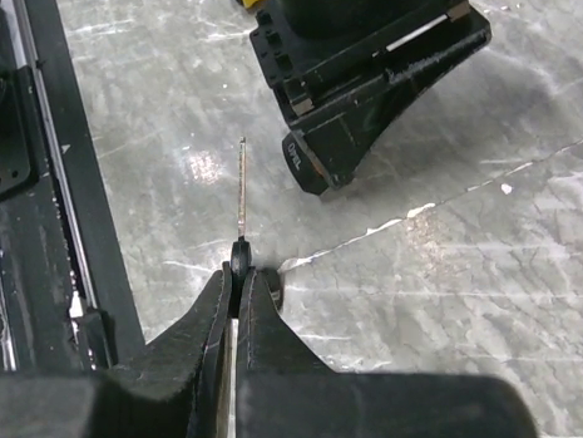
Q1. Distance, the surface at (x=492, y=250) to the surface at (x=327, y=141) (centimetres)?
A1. It's about 12.0 cm.

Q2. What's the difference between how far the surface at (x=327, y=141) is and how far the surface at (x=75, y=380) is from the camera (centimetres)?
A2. That's about 23.4 cm.

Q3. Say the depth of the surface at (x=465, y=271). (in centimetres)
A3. It's 29.9 cm away.

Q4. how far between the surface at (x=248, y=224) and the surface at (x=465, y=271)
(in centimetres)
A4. 14.1 cm

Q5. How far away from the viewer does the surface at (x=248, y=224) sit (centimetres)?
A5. I'd estimate 33.9 cm.

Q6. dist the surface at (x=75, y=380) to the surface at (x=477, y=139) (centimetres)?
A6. That's roughly 32.1 cm.

